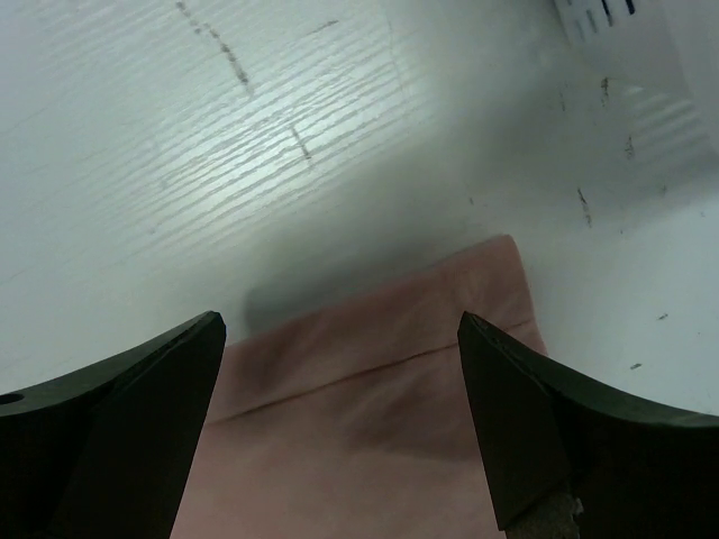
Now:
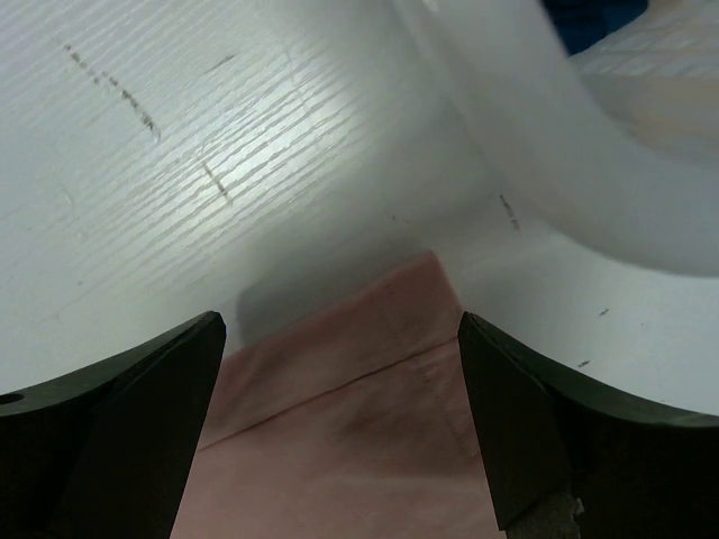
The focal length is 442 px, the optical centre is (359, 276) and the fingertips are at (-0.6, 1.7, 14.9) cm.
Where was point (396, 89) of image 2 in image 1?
[489, 71]
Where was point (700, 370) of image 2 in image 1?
out of view
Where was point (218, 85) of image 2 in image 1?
[317, 49]
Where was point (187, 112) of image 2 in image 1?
[282, 72]
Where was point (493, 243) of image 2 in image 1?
[568, 234]
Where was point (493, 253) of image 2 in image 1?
[567, 244]
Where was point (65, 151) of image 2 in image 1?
[157, 98]
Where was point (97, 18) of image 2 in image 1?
out of view
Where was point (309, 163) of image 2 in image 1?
[395, 136]
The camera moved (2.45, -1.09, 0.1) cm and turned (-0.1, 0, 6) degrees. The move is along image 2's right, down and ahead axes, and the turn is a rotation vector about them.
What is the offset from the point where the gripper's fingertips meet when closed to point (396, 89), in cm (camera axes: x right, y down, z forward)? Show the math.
In image 1: (489, 71)
Lens distortion: small
Corrected for the turn = (489, 71) rotated by (0.1, 0, -6) degrees = (467, 58)
Shift in x = 467 - 396 = 71 px
Pixels from centre = 467 - 359 = 108 px
Depth = (focal length × move right - pixels from centre × move ahead) / shift = (442 × 2.45 - 108 × 0.1) / 71 = (1082.9 - 10.8) / 71 = 1072.1 / 71 = 15.1 cm
Right of the camera = (x - centre x) × depth / focal length = (396 - 359) × 15.1 / 442 = 1.3 cm
Down from the camera = (y - centre y) × depth / focal length = (89 - 276) × 15.1 / 442 = -6.4 cm
Offset = (right, down, depth) - fingertips = (1.3, -6.4, 15.1) - (-0.6, 1.7, 14.9) = (1.9, -8.1, 0.2) cm
Is that point where the fingertips would close? no
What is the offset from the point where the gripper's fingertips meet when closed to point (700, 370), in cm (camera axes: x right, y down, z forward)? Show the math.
In image 1: out of view, so can't triangulate
Depth by eye ≈ 17.4 cm
Right of the camera ≈ 13.6 cm
Down from the camera ≈ 3.8 cm
Offset = (right, down, depth) - fingertips = (13.6, 3.8, 17.4) - (-0.6, 1.7, 14.9) = (14.2, 2.1, 2.5) cm
Is that point where the fingertips would close? no
